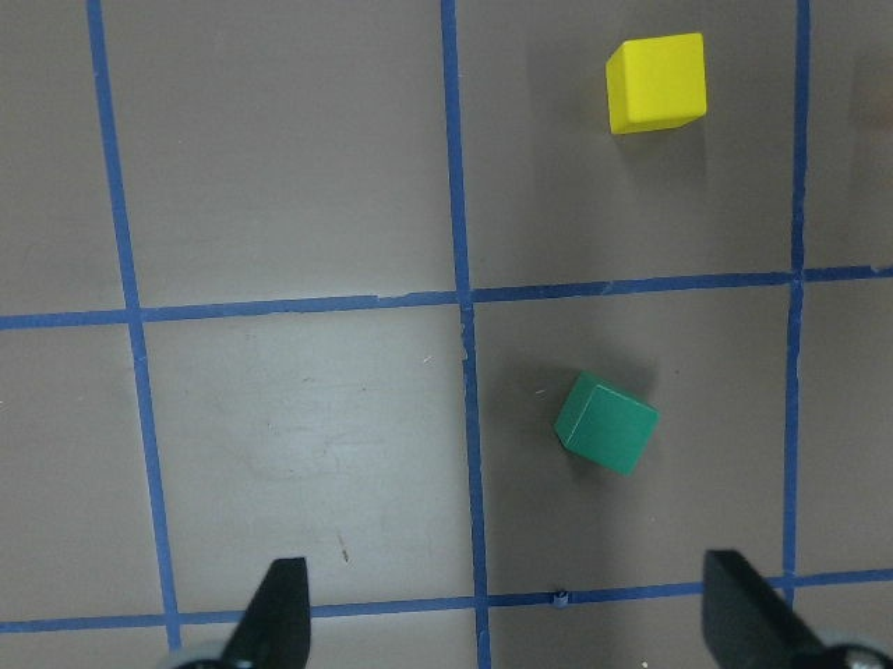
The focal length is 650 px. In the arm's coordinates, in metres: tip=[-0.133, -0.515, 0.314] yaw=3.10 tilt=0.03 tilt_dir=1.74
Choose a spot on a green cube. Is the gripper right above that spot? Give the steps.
Green cube: at (603, 424)
Going straight down, the gripper lands at: (464, 354)
Offset right in the image ≈ 0.093 m
Offset up in the image ≈ -0.040 m
Image right, in the arm's axes = (cos(yaw), sin(yaw)) = (cos(3.10), sin(3.10)) = (-0.999, 0.042)
Image up, in the arm's axes = (-sin(yaw), cos(yaw)) = (-0.042, -0.999)
Move = offset right × image right + offset up × image up = 0.093 × (-0.999, 0.042) + (-0.040) × (-0.042, -0.999) = (-0.091, 0.044) m
New position = tip + move = (-0.133, -0.515) + (-0.091, 0.044) = (-0.224, -0.471) m
Distance to move = √((-0.091)² + 0.044²) = 0.101 m
Lined up (within 0.02 m)? 0.101 ≥ 0.02, so no
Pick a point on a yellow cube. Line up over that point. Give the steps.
Yellow cube: at (656, 73)
Going straight down, the gripper lands at: (464, 354)
Offset right in the image ≈ 0.120 m
Offset up in the image ≈ 0.187 m
Image right, in the arm's axes = (cos(yaw), sin(yaw)) = (cos(3.10), sin(3.10)) = (-0.999, 0.042)
Image up, in the arm's axes = (-sin(yaw), cos(yaw)) = (-0.042, -0.999)
Move = offset right × image right + offset up × image up = 0.120 × (-0.999, 0.042) + 0.187 × (-0.042, -0.999) = (-0.128, -0.182) m
New position = tip + move = (-0.133, -0.515) + (-0.128, -0.182) = (-0.261, -0.697) m
Distance to move = √((-0.128)² + (-0.182)²) = 0.223 m
Lined up to begin with (within 0.02 m)? 0.223 ≥ 0.02, so no
